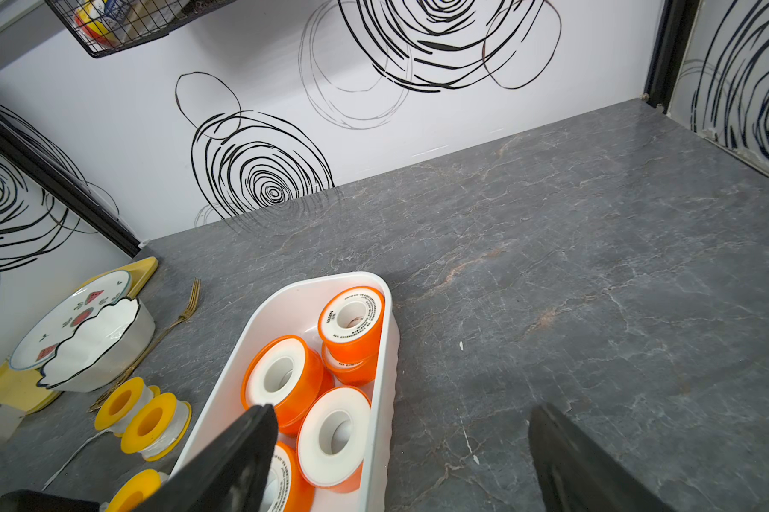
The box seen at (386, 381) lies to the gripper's left.
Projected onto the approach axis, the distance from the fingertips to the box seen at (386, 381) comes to 4 inches.
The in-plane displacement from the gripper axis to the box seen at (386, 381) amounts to 1 inch to the left and 4 inches down.
